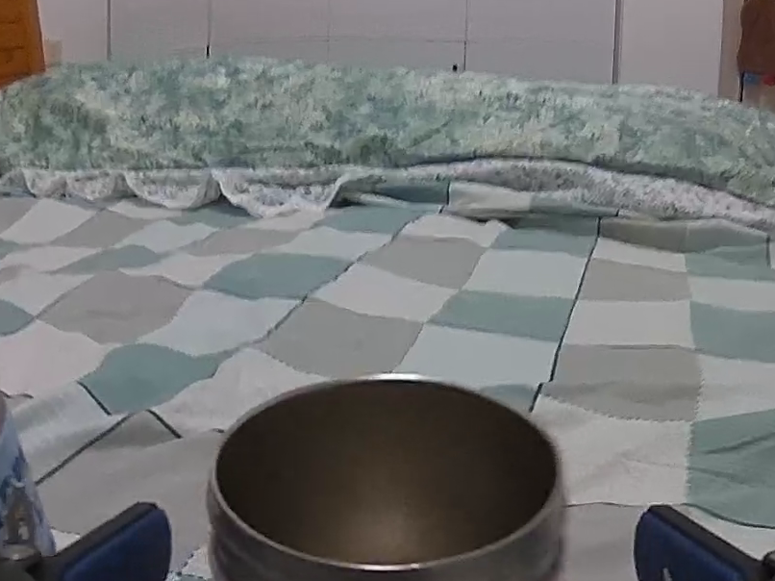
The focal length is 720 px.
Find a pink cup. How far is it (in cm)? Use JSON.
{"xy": [389, 517], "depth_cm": 18.8}
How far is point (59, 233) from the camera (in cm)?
74.1
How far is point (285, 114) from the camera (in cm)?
99.2
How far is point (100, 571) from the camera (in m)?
0.103
